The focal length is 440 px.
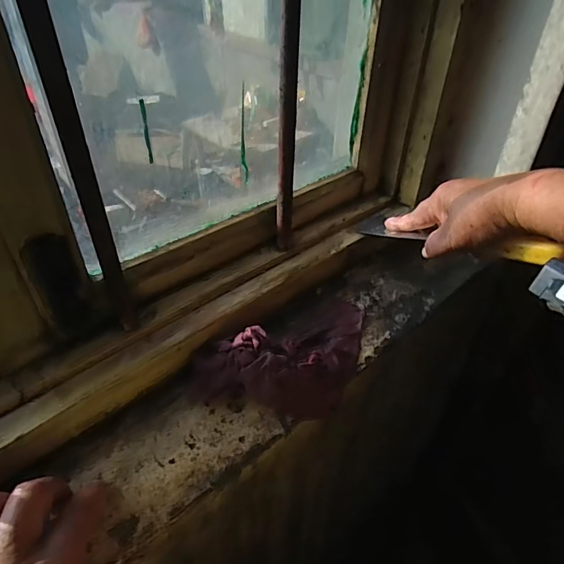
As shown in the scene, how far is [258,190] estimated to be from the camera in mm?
441

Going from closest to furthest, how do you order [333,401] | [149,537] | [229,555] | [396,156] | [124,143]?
[149,537], [124,143], [333,401], [229,555], [396,156]

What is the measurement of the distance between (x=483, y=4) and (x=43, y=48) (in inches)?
15.21

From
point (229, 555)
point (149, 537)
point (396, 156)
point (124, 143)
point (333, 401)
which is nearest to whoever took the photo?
point (149, 537)

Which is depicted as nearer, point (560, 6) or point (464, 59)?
point (560, 6)

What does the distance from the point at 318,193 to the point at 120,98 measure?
237 mm

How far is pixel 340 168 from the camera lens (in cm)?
50.9

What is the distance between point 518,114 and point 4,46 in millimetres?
426

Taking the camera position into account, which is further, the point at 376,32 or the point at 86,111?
the point at 376,32

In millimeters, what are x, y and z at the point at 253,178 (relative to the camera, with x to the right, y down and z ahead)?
(-28, -101, 432)

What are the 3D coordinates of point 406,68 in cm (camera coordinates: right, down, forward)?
(12.9, -22.1, 45.9)

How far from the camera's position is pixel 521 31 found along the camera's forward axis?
399 mm

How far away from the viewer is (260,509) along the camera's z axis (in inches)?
15.96

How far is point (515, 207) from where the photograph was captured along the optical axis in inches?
13.43

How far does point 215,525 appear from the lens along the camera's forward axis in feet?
1.15

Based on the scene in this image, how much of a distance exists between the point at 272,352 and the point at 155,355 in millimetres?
94

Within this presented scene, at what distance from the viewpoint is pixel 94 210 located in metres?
0.29

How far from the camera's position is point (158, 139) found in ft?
1.12

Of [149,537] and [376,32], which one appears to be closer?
[149,537]

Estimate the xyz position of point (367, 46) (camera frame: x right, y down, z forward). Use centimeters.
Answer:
(8.4, -23.1, 43.5)

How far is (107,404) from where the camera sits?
337 millimetres

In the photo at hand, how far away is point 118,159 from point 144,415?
201 millimetres

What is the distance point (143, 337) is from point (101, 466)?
101 mm
